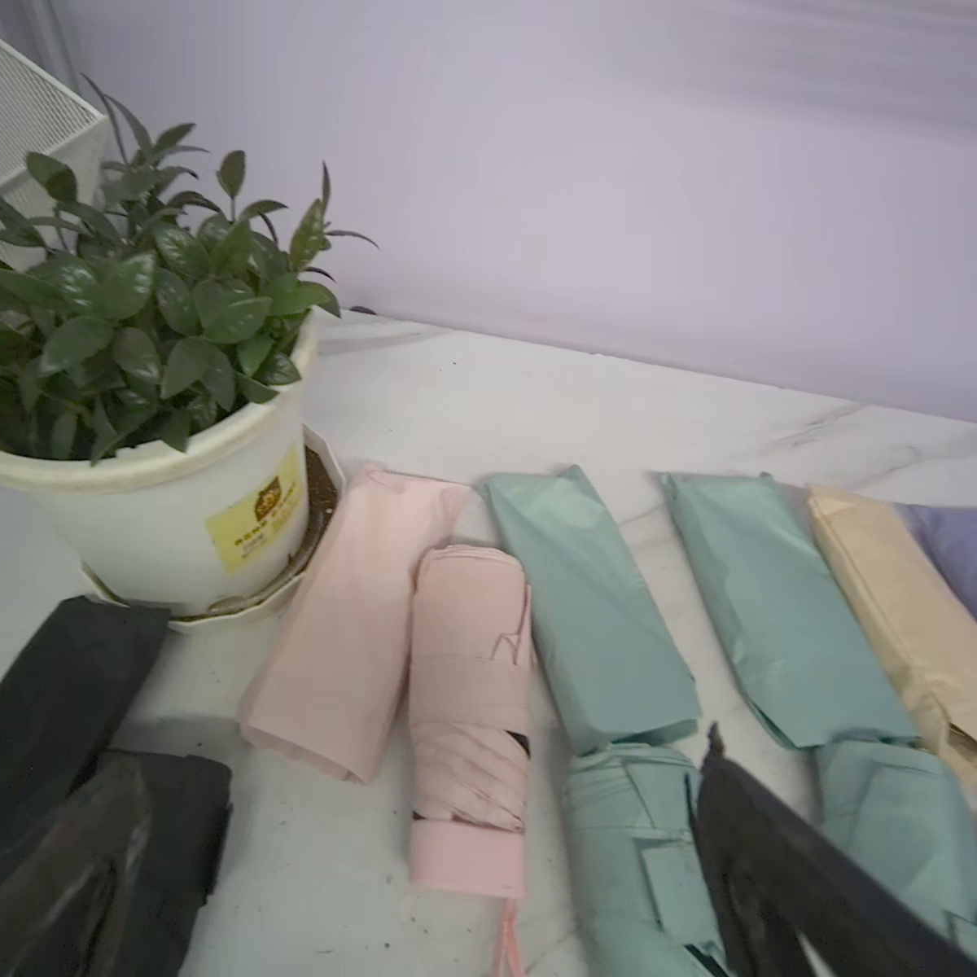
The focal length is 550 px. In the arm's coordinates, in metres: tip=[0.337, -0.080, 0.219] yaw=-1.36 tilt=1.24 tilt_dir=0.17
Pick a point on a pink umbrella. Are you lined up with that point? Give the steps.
Pink umbrella: pixel (469, 703)
Spot straight below the gripper: (389, 943)
Error right in the image ≈ 0.034 m
Error up in the image ≈ 0.081 m
Image right, in the arm's axes = (cos(yaw), sin(yaw)) = (cos(-1.36), sin(-1.36)) = (0.209, -0.978)
Image up, in the arm's axes = (-sin(yaw), cos(yaw)) = (0.978, 0.209)
Move = error right · image right + error up · image up = 0.034 · (0.209, -0.978) + 0.081 · (0.978, 0.209) = (0.086, -0.016) m
Goal = tip + move = (0.337, -0.080) + (0.086, -0.016) = (0.423, -0.096) m
Distance to move = √(0.086² + (-0.016)²) = 0.087 m
Lined up (within 0.02 m)? 0.087 ≥ 0.02, so no
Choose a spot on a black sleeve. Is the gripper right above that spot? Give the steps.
Black sleeve: pixel (59, 676)
Spot straight below the gripper: (389, 943)
Error right in the image ≈ -0.164 m
Error up in the image ≈ 0.091 m
Image right, in the arm's axes = (cos(yaw), sin(yaw)) = (cos(-1.36), sin(-1.36)) = (0.209, -0.978)
Image up, in the arm's axes = (-sin(yaw), cos(yaw)) = (0.978, 0.209)
Move = error right · image right + error up · image up = -0.164 · (0.209, -0.978) + 0.091 · (0.978, 0.209) = (0.055, 0.179) m
Goal = tip + move = (0.337, -0.080) + (0.055, 0.179) = (0.392, 0.099) m
Distance to move = √(0.055² + 0.179²) = 0.187 m
Lined up (within 0.02 m)? 0.187 ≥ 0.02, so no
